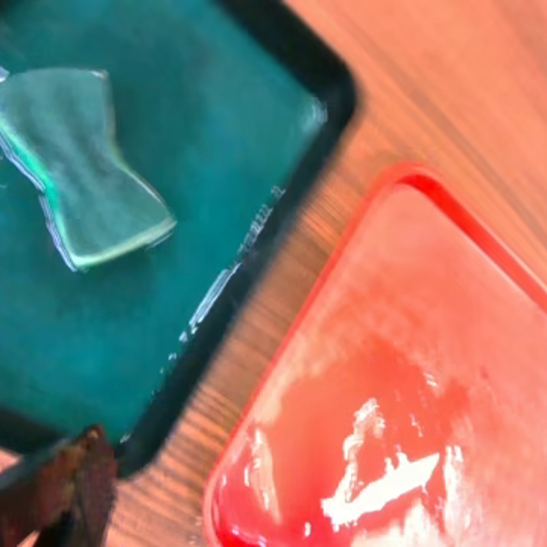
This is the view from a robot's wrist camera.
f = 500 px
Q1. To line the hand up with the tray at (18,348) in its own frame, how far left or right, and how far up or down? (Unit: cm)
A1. Move the gripper 16.3 centimetres to the left and 6.8 centimetres down.

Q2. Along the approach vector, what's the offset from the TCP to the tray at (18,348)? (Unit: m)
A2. About 0.132 metres.

